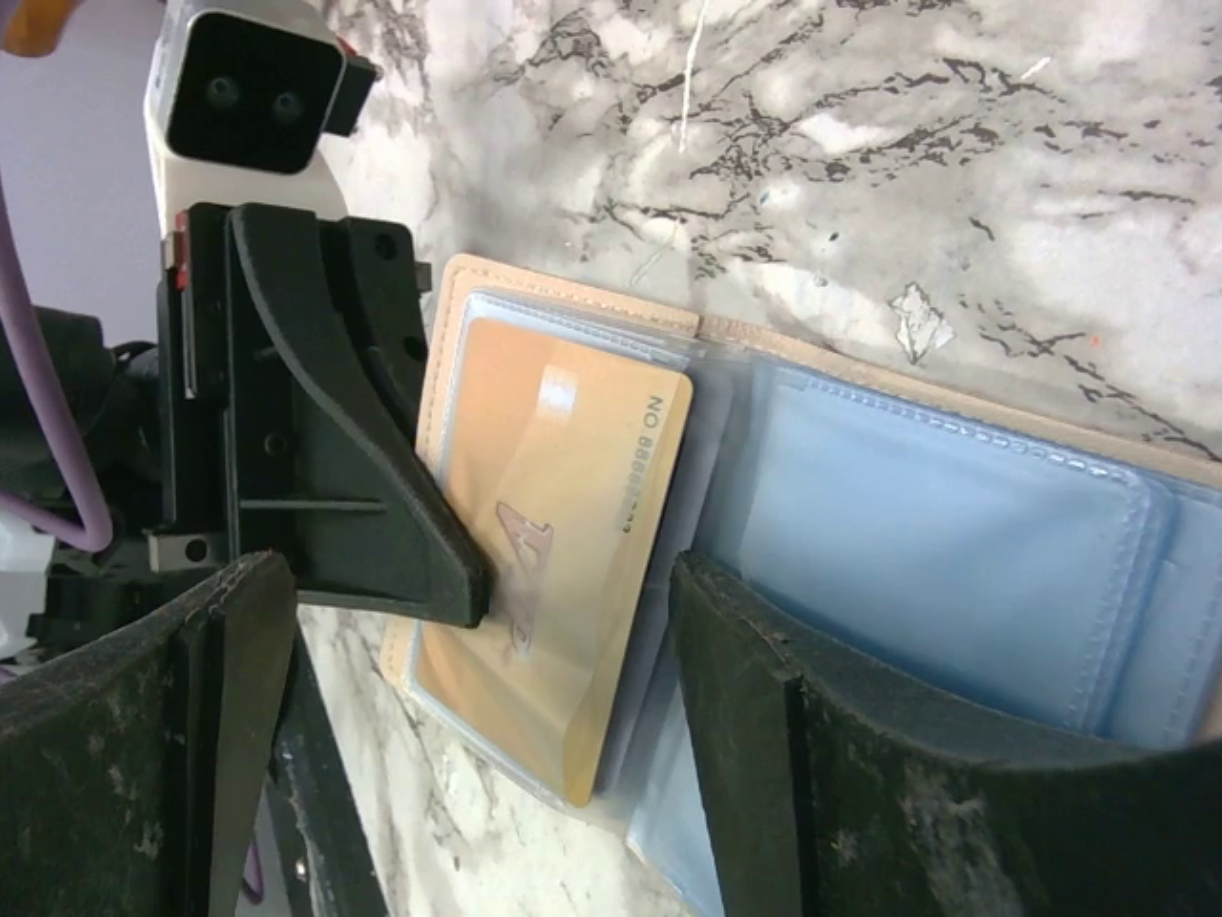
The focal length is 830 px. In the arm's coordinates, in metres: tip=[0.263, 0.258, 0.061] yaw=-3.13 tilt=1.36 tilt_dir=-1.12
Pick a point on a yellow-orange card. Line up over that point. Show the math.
Yellow-orange card: at (552, 556)
Spot straight below the gripper: (566, 570)
Error right in the image ≈ -0.001 m
Error up in the image ≈ 0.002 m
Image right, in the arm's axes = (cos(yaw), sin(yaw)) = (cos(-3.13), sin(-3.13)) = (-1.000, -0.012)
Image up, in the arm's axes = (-sin(yaw), cos(yaw)) = (0.012, -1.000)
Move = error right * image right + error up * image up = -0.001 * (-1.000, -0.012) + 0.002 * (0.012, -1.000) = (0.001, -0.002) m
Goal = tip + move = (0.263, 0.258) + (0.001, -0.002) = (0.264, 0.256) m
Length of the move = sqrt(0.001^2 + (-0.002)^2) = 0.002 m
Lined up before the move (within 0.02 m)? 0.002 < 0.02, so yes
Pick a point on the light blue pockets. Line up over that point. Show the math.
Light blue pockets: at (932, 556)
Spot straight below the gripper: (566, 570)
Error right in the image ≈ 0.062 m
Error up in the image ≈ -0.003 m
Image right, in the arm's axes = (cos(yaw), sin(yaw)) = (cos(-3.13), sin(-3.13)) = (-1.000, -0.012)
Image up, in the arm's axes = (-sin(yaw), cos(yaw)) = (0.012, -1.000)
Move = error right * image right + error up * image up = 0.062 * (-1.000, -0.012) + (-0.003) * (0.012, -1.000) = (-0.062, 0.002) m
Goal = tip + move = (0.263, 0.258) + (-0.062, 0.002) = (0.201, 0.260) m
Length of the move = sqrt((-0.062)^2 + 0.002^2) = 0.062 m
Lined up before the move (within 0.02 m)? 0.062 >= 0.02, so no
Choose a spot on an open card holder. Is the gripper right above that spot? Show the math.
Open card holder: at (1217, 633)
Spot straight below the gripper: (566, 570)
Error right in the image ≈ 0.090 m
Error up in the image ≈ -0.013 m
Image right, in the arm's axes = (cos(yaw), sin(yaw)) = (cos(-3.13), sin(-3.13)) = (-1.000, -0.012)
Image up, in the arm's axes = (-sin(yaw), cos(yaw)) = (0.012, -1.000)
Move = error right * image right + error up * image up = 0.090 * (-1.000, -0.012) + (-0.013) * (0.012, -1.000) = (-0.090, 0.012) m
Goal = tip + move = (0.263, 0.258) + (-0.090, 0.012) = (0.173, 0.270) m
Length of the move = sqrt((-0.090)^2 + 0.012^2) = 0.091 m
Lined up (within 0.02 m)? 0.091 >= 0.02, so no
